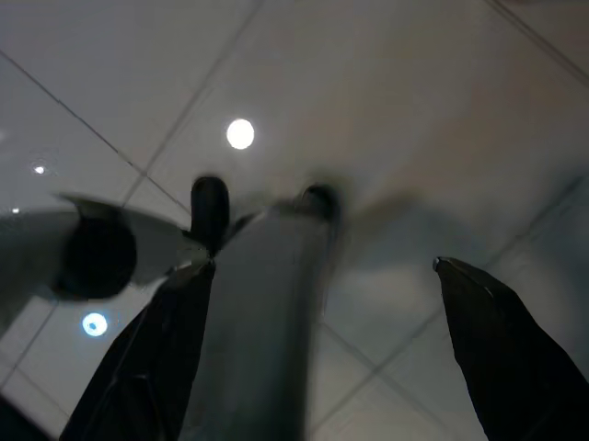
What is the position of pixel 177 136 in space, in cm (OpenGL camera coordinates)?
(-20.6, 14.0, -67.2)

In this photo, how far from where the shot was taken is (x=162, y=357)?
7.4 centimetres

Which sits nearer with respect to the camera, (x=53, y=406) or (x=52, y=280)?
(x=52, y=280)

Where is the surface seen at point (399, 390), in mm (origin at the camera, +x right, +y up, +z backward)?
(187, -307, -653)

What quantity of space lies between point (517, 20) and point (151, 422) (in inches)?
26.90

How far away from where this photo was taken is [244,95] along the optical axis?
0.645 meters

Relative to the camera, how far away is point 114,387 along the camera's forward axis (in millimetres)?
67

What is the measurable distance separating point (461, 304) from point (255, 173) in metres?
0.569

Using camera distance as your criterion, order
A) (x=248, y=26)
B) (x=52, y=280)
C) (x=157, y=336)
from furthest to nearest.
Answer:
(x=248, y=26), (x=52, y=280), (x=157, y=336)

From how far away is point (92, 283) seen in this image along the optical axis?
1.147 ft

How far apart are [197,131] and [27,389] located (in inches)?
26.29

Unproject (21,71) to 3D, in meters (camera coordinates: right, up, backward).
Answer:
(-0.527, 0.279, -0.735)

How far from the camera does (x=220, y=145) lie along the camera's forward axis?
658mm

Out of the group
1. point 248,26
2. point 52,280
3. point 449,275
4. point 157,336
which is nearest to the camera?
point 157,336

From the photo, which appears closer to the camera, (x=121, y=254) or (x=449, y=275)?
(x=449, y=275)

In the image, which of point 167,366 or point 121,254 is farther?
point 121,254

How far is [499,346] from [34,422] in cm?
102.6

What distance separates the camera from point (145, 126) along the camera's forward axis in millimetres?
684

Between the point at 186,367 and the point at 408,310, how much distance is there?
1.987 feet

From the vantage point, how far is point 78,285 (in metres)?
0.343

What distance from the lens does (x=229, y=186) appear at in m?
0.660

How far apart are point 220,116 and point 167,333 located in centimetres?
61.7

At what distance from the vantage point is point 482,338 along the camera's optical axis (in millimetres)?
87
